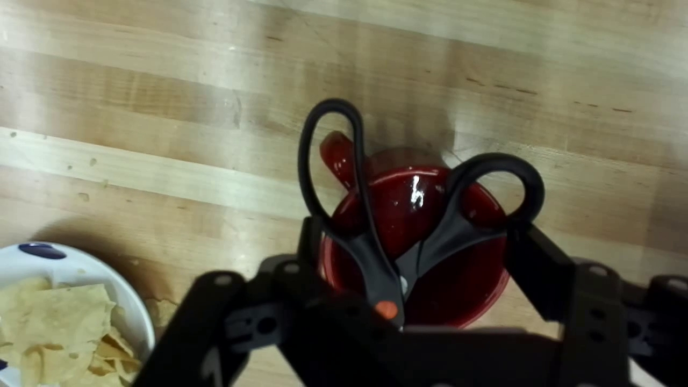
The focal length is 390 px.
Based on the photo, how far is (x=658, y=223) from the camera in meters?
0.261

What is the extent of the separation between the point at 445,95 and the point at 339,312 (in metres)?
0.187

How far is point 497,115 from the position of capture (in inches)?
9.66

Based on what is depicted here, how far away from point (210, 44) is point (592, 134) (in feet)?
0.796

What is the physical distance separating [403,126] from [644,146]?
15.1 cm

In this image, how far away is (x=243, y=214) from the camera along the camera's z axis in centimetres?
27.3

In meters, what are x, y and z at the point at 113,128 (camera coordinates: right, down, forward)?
(-0.152, -0.043, 0.260)

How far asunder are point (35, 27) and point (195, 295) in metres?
0.244

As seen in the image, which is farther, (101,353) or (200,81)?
(101,353)

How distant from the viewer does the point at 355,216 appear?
0.184m

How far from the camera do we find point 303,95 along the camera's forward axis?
247 millimetres

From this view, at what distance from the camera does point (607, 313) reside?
0.092 meters

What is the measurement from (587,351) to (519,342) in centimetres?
1.6

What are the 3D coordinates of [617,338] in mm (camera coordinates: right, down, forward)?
(58, 31, 84)

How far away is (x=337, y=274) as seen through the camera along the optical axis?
193 millimetres

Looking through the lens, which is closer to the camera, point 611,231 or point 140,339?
point 611,231

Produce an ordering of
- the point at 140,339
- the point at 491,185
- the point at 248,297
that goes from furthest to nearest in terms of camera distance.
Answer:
1. the point at 140,339
2. the point at 491,185
3. the point at 248,297

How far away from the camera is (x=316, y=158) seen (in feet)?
0.847

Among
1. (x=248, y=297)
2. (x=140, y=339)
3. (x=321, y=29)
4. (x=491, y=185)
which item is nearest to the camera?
(x=248, y=297)

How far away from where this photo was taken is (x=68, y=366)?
0.270 m

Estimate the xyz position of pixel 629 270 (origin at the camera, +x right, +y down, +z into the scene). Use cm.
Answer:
(19.6, 5.3, 27.2)

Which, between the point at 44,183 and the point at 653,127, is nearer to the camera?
the point at 653,127

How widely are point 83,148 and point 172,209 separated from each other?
0.229 ft
